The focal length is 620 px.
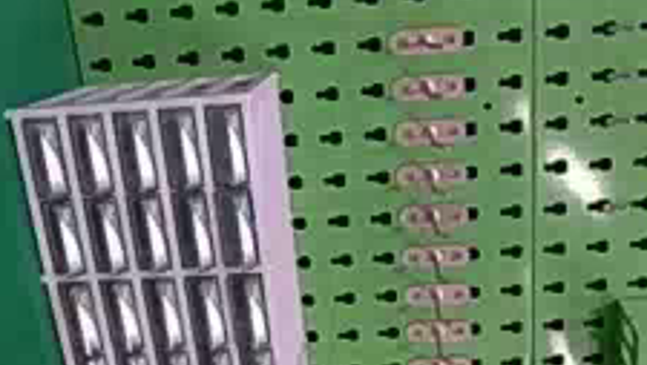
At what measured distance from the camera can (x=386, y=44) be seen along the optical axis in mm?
659

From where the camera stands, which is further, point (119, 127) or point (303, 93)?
point (303, 93)

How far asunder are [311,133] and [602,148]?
323 mm

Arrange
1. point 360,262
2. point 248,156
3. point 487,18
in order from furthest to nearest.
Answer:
1. point 360,262
2. point 487,18
3. point 248,156

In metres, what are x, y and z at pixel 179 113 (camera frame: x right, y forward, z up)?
(-0.124, 0.545, 0.060)

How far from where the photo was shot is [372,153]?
69.8 centimetres

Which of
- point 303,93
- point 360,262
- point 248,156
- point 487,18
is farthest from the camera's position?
point 360,262

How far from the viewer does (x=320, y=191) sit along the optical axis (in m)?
0.717

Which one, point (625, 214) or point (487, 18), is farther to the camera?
point (625, 214)

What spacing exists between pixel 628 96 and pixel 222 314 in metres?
0.481

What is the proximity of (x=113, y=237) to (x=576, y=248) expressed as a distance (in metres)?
0.505

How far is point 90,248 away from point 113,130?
11.8 cm

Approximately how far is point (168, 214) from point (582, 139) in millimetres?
445

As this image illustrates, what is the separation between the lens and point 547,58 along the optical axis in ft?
2.131

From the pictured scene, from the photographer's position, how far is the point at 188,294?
601mm

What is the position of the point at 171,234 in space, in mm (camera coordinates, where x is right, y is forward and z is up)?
(-138, 577, -47)

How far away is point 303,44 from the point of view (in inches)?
26.28

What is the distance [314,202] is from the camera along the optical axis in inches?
28.40

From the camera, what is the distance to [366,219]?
28.45 inches

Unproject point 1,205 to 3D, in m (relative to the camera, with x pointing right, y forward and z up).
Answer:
(-0.281, 0.554, -0.020)

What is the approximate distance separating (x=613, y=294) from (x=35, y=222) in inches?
24.97

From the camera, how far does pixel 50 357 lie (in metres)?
0.619

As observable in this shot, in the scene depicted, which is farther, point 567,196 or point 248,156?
point 567,196
